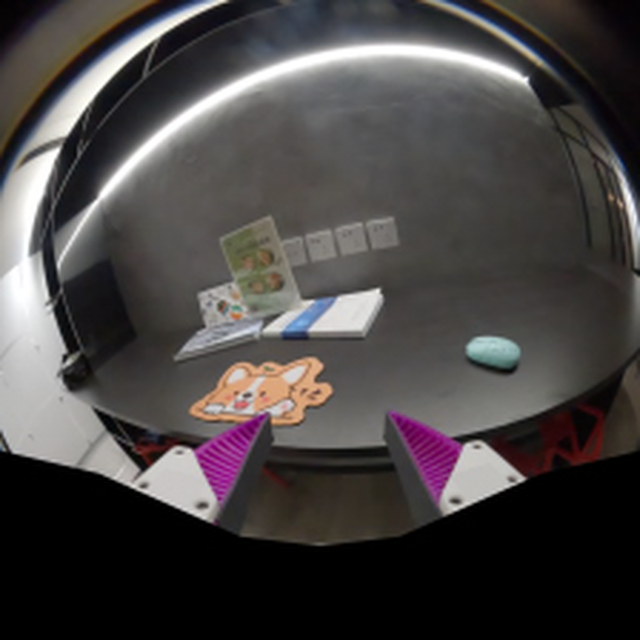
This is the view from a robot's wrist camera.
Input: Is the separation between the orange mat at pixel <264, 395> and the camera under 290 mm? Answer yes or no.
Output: No.
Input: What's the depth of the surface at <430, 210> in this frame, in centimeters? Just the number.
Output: 67.4
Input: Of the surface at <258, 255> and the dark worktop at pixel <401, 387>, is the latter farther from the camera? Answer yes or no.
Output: No.
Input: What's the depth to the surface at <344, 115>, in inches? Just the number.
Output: 23.6
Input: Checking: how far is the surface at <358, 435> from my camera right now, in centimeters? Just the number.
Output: 30.8
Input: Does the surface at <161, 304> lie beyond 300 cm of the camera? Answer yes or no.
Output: No.
